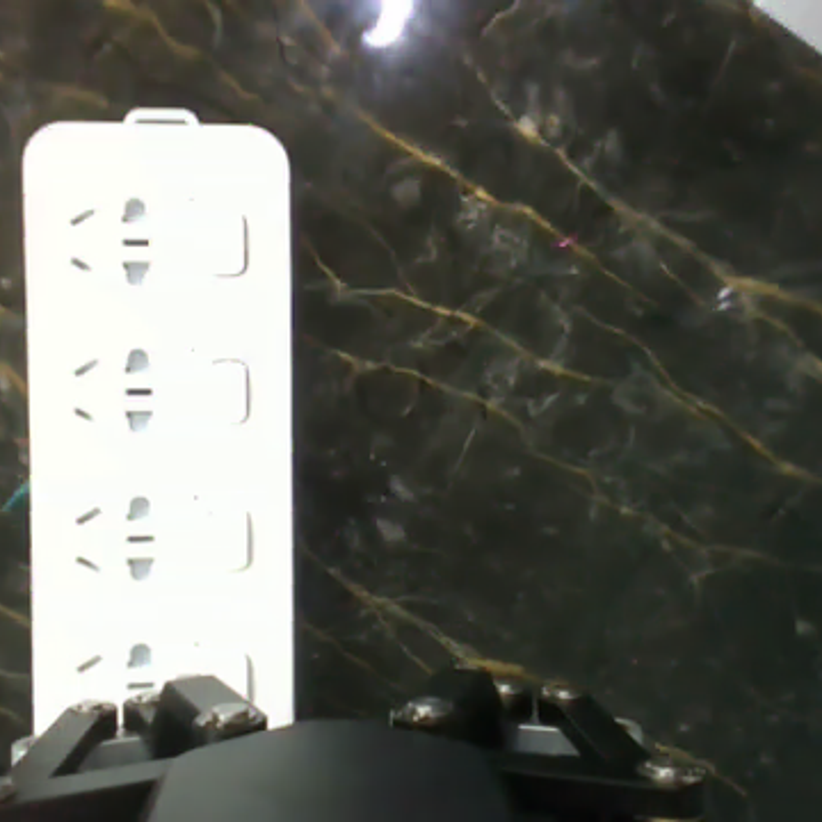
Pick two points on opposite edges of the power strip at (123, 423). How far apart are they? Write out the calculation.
Actual size ≈ 7.3 cm
Endpoints: (29, 425), (291, 420)
Size in the image = √((291 − 29)² + (425 − 420)²) = 262 px
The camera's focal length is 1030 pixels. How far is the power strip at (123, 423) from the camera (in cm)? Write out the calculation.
Distance = focal length × actual size / size in the image = 1030 × 7.3 / 262 = 28.7 cm
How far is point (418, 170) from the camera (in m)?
0.322
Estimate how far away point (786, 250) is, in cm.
33.2
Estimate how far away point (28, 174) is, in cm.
28.5
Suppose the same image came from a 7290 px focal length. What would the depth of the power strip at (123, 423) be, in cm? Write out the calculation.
Distance = focal length × actual size / size in the image = 7290 × 7.3 / 262 = 203.1 cm
